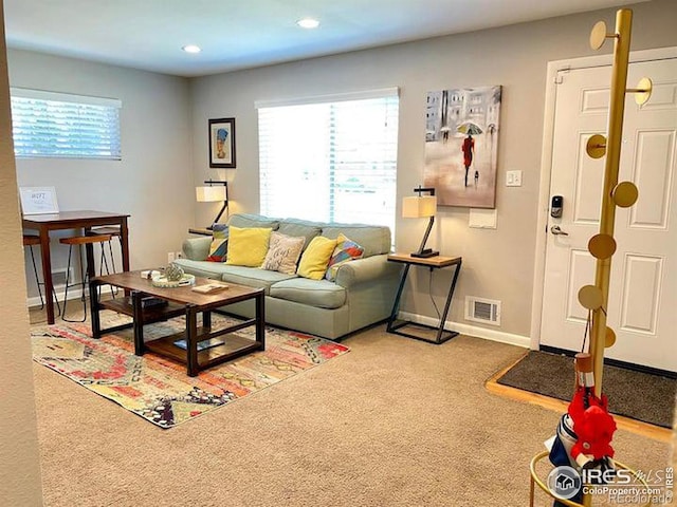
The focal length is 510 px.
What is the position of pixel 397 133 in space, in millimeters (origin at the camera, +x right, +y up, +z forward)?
(513, 1050, 4449)

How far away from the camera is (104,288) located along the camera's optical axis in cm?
554

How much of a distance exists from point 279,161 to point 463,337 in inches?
104

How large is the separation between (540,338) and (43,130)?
483 centimetres

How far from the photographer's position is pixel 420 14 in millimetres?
3516

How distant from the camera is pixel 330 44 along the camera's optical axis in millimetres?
4387

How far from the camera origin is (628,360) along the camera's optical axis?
136 inches

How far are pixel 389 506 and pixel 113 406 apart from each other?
1686mm

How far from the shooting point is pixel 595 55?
134 inches

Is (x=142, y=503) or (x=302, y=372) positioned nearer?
(x=142, y=503)

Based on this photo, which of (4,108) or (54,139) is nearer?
(4,108)

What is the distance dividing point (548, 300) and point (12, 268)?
3518 mm

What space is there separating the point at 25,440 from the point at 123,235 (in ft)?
13.3

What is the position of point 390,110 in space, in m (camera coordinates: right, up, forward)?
(0.46, 1.26, 4.48)

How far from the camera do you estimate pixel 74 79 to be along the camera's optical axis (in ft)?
16.6

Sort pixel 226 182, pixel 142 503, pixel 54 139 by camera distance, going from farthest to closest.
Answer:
pixel 226 182 > pixel 54 139 > pixel 142 503

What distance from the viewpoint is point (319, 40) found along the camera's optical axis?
424 cm

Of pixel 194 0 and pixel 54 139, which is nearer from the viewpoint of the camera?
pixel 194 0

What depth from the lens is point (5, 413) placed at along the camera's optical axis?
44.4 inches

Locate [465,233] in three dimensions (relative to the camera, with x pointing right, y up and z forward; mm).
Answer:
(1039, 160, 4148)

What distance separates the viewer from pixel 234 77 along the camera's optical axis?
18.5ft

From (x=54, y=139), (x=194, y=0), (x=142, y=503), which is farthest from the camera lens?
(x=54, y=139)

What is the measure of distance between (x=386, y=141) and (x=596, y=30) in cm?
314
